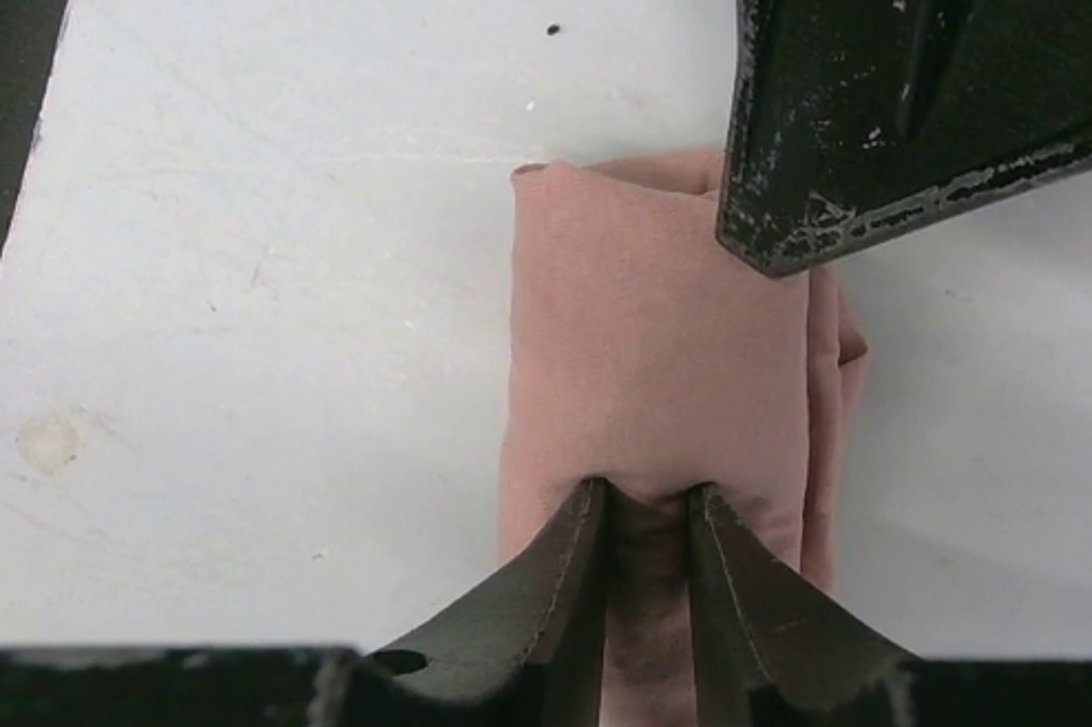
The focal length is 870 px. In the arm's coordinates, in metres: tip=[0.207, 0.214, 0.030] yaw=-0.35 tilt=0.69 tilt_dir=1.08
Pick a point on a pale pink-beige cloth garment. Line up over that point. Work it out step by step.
Pale pink-beige cloth garment: pixel (670, 367)
Going straight down, the gripper lands at: (646, 498)
Error right in the image ≈ 0.004 m
Error up in the image ≈ 0.025 m
Image right, in the arm's axes = (cos(yaw), sin(yaw)) = (cos(-0.35), sin(-0.35)) = (0.939, -0.343)
Image up, in the arm's axes = (-sin(yaw), cos(yaw)) = (0.343, 0.939)
Move = error right · image right + error up · image up = 0.004 · (0.939, -0.343) + 0.025 · (0.343, 0.939) = (0.012, 0.022) m
Goal = tip + move = (0.207, 0.214) + (0.012, 0.022) = (0.219, 0.236) m
Distance to move = √(0.012² + 0.022²) = 0.025 m
Lined up already (within 0.02 m)? 0.025 ≥ 0.02, so no
